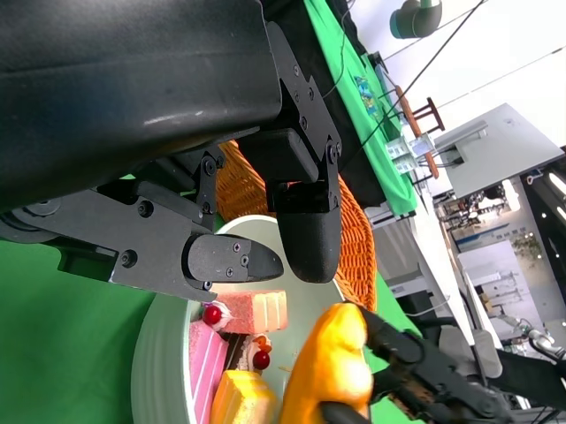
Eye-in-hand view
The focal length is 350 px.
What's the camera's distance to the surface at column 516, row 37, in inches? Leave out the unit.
66.1

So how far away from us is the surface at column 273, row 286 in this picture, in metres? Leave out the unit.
0.353

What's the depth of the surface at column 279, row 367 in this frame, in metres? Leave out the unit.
0.335

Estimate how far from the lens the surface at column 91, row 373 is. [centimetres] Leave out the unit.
21.0

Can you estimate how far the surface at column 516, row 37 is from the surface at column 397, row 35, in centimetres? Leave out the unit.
72.3

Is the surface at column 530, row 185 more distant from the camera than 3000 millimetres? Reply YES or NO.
YES

